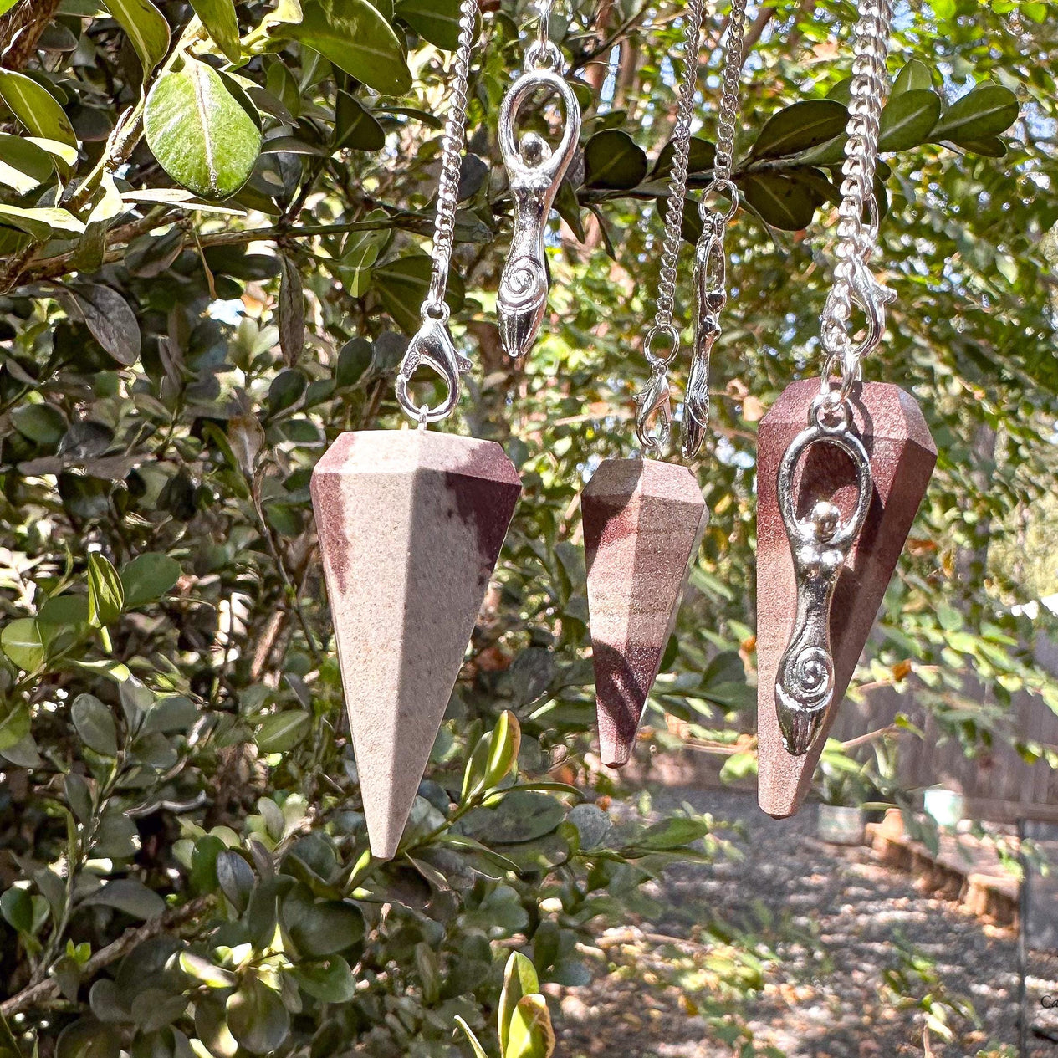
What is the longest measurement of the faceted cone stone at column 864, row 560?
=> 1.5in
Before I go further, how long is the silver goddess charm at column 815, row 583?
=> 1.1in
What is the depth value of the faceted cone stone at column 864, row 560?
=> 6.0in
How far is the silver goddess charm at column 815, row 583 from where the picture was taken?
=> 5.7in
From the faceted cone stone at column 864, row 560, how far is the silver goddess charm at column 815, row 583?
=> 0.4in
